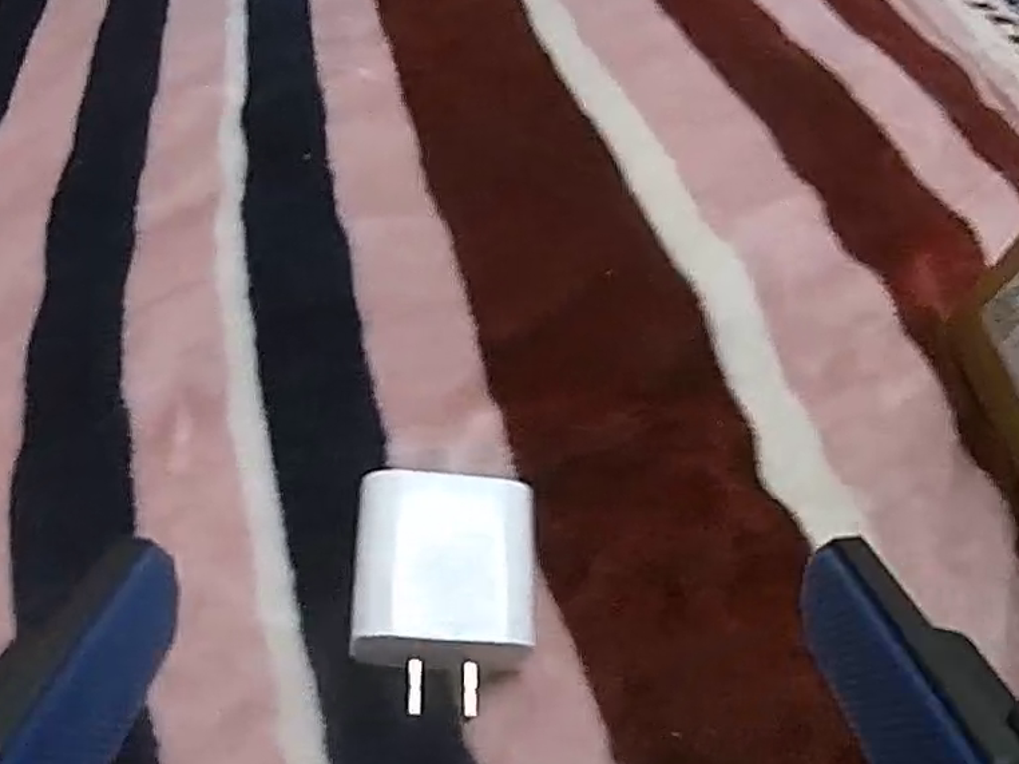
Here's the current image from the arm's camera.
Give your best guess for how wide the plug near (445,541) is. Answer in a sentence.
Width-wise, the plug near (445,541) comes in at 41 mm.
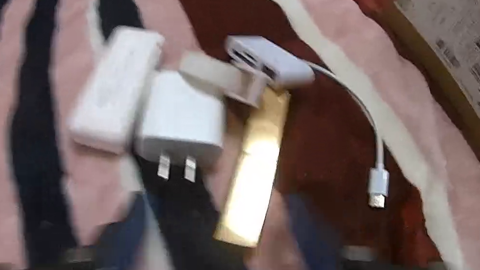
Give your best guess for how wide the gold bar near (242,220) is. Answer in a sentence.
Width-wise, the gold bar near (242,220) comes in at 18 mm.
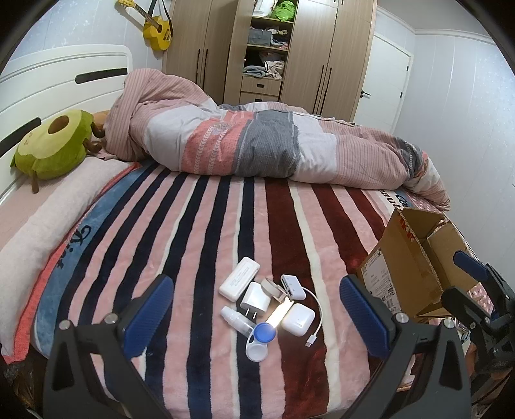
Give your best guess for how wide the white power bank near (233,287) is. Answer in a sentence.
Width-wise, the white power bank near (233,287) comes in at 35 mm.
